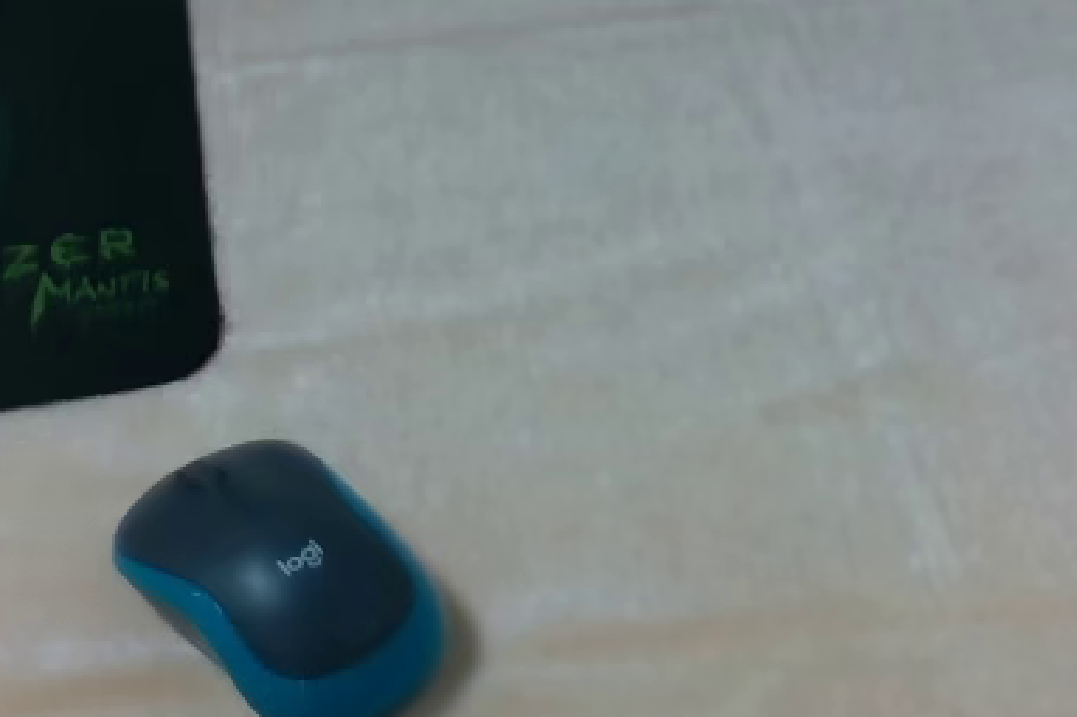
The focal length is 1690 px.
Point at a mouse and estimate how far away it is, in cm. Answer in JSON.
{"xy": [254, 546], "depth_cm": 40.2}
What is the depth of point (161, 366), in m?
0.493
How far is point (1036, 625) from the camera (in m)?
0.421
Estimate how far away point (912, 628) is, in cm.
42.2
